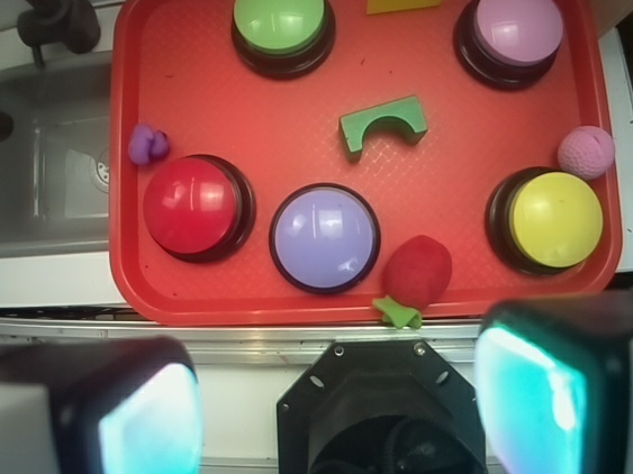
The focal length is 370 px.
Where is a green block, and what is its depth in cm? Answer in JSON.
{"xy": [385, 126], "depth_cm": 29.3}
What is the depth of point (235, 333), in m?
0.294
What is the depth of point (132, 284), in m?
0.290
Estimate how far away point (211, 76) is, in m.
0.313
